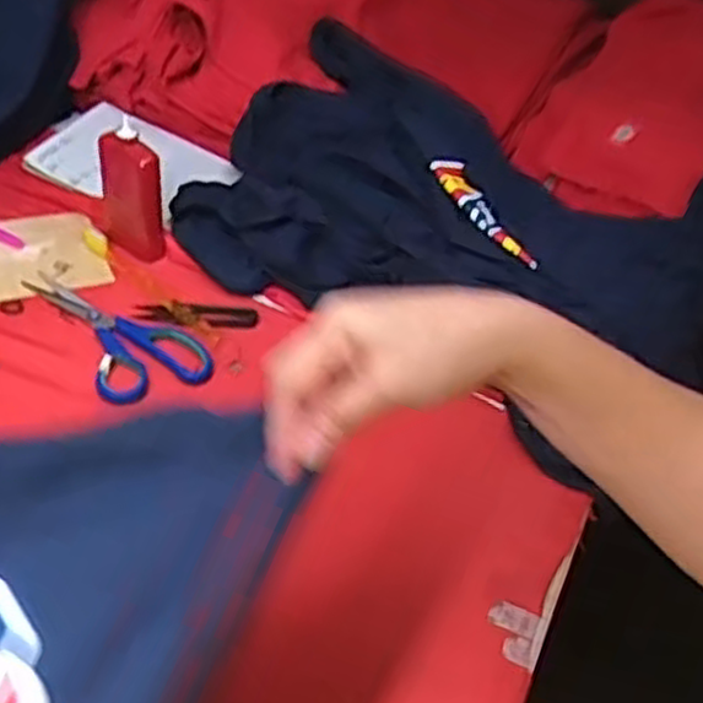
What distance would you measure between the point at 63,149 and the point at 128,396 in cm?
32.7

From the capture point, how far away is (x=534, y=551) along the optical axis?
0.59 m

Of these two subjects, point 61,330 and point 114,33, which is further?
point 114,33

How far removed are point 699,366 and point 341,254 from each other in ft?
1.03

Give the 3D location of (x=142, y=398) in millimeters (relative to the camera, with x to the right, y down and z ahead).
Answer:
(-154, 35, 653)

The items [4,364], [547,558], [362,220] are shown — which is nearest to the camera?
[547,558]

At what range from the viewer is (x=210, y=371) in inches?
26.99

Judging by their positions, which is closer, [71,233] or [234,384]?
[234,384]

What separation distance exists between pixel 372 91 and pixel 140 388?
38.3cm

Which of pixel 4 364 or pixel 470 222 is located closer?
pixel 4 364

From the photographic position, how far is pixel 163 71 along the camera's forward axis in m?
0.88

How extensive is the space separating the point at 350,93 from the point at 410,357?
0.53 meters

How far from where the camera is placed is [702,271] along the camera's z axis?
28.45 inches

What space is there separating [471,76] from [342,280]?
1.491ft

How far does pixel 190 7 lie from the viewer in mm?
889

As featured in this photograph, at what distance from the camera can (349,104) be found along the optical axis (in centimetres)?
84.3

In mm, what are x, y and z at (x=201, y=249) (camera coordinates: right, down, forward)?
(-129, -86, 775)

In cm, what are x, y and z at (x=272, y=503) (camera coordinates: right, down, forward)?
(-3.8, 7.3, 42.3)

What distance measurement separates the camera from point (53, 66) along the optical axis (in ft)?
2.94

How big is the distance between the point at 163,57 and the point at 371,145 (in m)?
0.24

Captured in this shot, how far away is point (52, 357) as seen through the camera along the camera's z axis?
2.240ft

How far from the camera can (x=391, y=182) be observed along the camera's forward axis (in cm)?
75.7

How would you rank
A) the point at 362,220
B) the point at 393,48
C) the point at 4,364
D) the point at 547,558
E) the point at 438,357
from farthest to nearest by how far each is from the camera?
1. the point at 393,48
2. the point at 362,220
3. the point at 4,364
4. the point at 547,558
5. the point at 438,357
